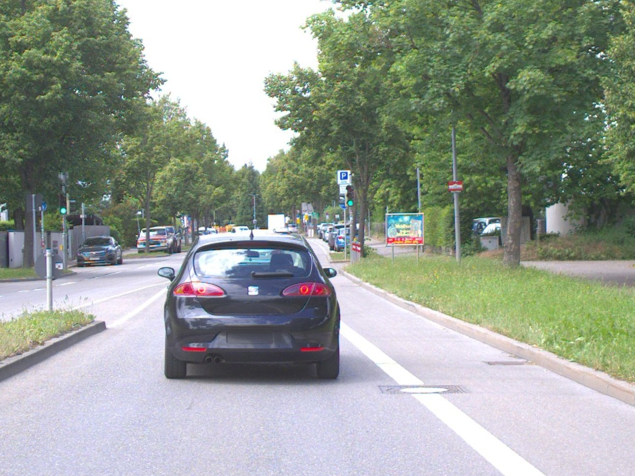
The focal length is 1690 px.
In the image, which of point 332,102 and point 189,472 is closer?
point 189,472

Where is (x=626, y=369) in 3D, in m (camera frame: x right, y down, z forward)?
(2.92, 1.24, 16.10)

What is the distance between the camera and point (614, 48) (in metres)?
43.0

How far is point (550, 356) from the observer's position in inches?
738

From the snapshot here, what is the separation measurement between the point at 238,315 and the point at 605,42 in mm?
27820

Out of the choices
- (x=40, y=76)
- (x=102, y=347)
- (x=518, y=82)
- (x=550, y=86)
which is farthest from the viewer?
(x=40, y=76)

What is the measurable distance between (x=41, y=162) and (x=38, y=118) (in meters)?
3.58

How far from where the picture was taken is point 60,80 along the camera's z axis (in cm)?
5581

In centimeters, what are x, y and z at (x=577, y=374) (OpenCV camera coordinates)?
(263, 137, 1721)

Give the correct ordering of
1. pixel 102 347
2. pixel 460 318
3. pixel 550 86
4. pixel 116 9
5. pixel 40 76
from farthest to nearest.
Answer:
pixel 116 9 > pixel 40 76 > pixel 550 86 > pixel 460 318 > pixel 102 347

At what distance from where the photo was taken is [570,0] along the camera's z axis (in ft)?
150

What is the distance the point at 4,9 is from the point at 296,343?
45.3 m

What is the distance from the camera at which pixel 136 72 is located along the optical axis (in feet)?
192

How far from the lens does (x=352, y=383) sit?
1605 centimetres

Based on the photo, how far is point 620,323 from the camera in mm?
21314

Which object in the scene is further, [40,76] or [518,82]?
[40,76]

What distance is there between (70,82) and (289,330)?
41446mm

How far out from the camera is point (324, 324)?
1556 centimetres

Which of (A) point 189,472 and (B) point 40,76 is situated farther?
(B) point 40,76

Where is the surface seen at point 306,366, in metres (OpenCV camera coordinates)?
(-0.10, 1.19, 15.75)

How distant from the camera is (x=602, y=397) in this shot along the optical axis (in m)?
15.4

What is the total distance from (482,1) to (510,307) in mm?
19681

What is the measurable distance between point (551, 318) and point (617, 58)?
2052 centimetres
